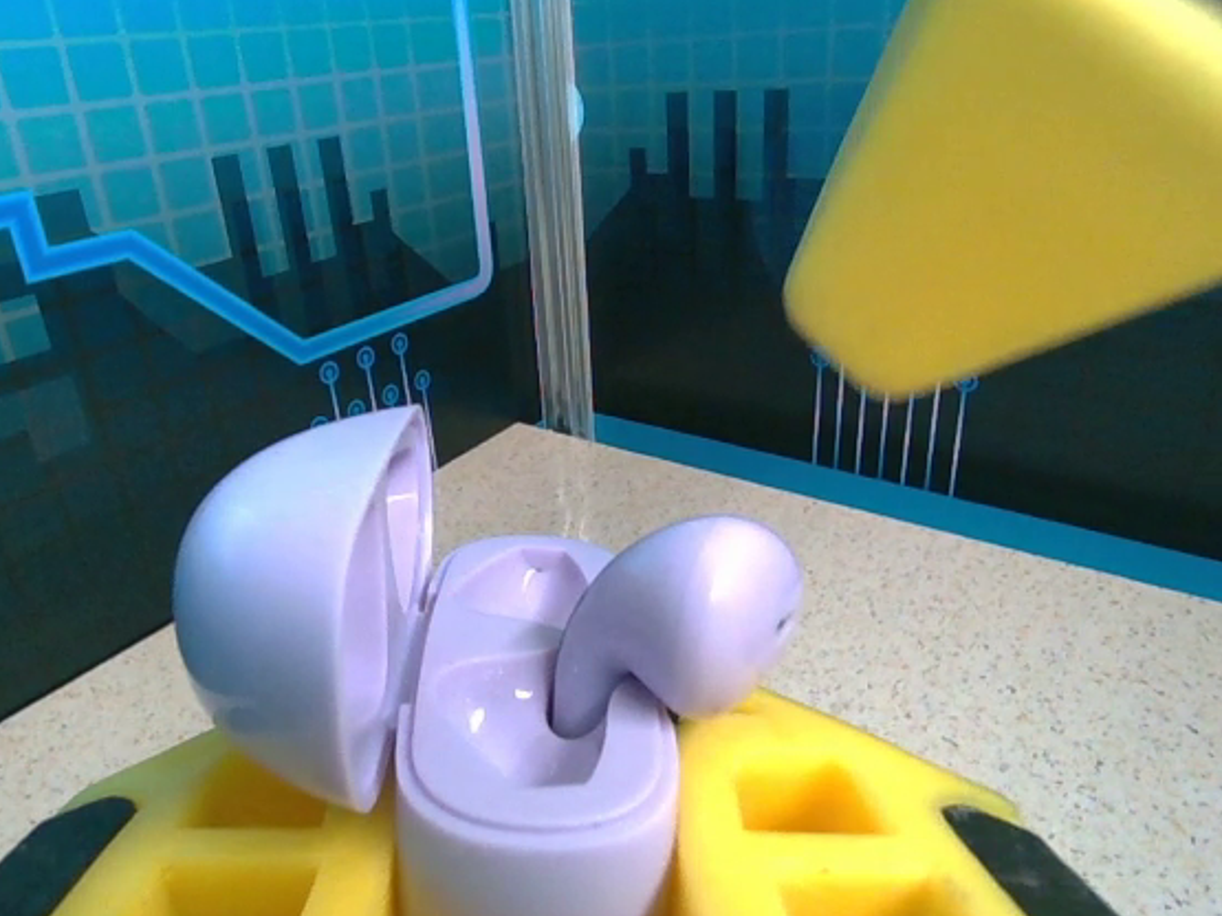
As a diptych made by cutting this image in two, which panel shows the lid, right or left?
Left
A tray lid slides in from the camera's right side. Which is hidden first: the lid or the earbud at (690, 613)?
The earbud
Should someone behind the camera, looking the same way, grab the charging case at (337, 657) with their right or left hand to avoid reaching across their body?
Left
